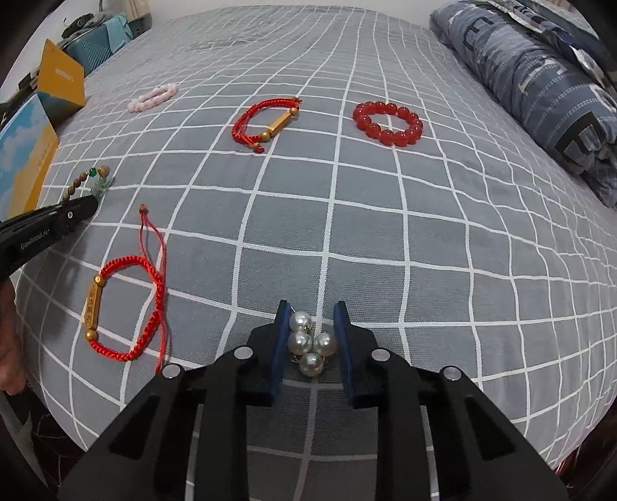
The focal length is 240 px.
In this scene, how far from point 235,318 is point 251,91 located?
0.799ft

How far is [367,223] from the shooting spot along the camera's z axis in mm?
143

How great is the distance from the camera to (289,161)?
163 millimetres

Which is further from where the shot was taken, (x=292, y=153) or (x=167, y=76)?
(x=167, y=76)

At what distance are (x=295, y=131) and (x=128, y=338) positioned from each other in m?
0.19

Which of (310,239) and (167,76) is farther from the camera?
(167,76)

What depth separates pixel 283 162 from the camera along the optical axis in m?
0.16

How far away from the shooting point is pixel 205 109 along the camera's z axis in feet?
0.64

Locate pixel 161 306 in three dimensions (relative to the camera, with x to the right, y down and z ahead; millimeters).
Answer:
(-81, 29, 105)

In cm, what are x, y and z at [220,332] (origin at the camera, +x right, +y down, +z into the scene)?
(-4.6, 4.0, 10.6)

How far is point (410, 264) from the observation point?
134mm

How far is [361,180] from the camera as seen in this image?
16.0cm

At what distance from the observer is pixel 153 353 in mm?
93

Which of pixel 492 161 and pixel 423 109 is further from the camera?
pixel 423 109

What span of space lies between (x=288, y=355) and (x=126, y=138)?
0.863 feet

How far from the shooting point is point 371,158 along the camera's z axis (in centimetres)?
17.3

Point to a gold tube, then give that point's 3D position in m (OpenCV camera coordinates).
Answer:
[280, 123], at (-0.028, -0.105, 0.173)

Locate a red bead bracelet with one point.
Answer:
(388, 123)

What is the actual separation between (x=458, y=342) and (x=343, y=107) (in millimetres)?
228
